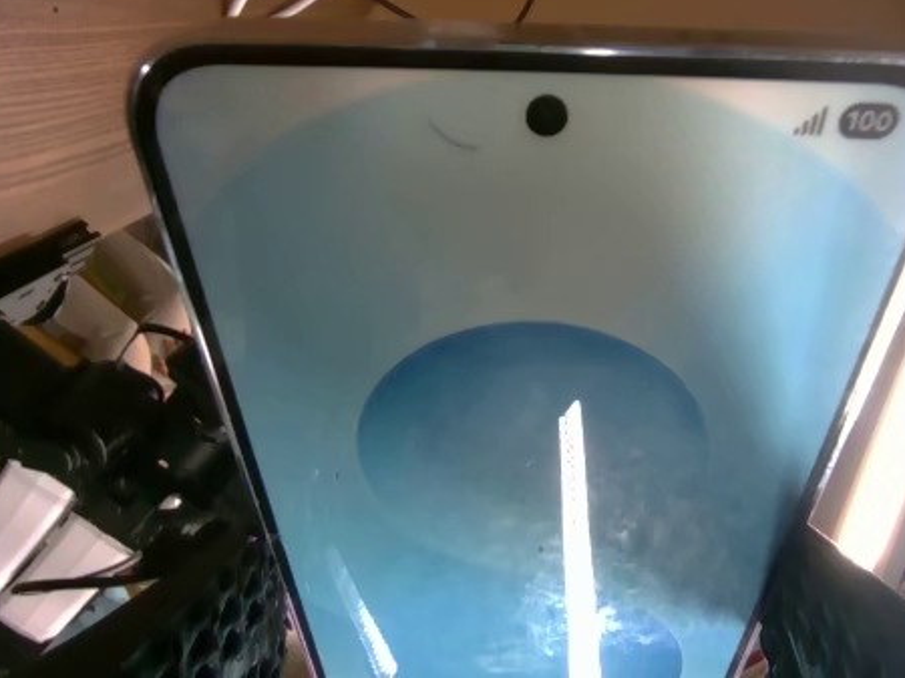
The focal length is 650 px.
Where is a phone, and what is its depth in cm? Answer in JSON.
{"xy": [550, 244], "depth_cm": 6.2}
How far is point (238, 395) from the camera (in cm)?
7.2
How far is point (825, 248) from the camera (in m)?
0.062
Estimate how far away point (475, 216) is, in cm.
6.1
